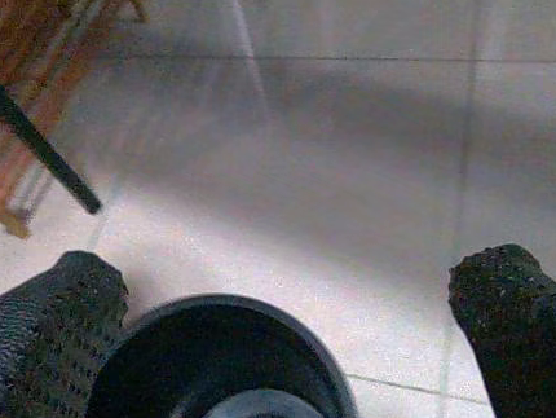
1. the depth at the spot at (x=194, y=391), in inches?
23.8 inches
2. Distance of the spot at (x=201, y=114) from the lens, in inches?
35.9 inches
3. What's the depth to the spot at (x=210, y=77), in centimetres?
95.3 centimetres
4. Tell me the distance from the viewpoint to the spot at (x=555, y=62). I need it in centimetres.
84.0 centimetres
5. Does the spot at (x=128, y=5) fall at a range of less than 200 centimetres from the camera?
Yes
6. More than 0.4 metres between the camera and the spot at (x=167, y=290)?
Yes
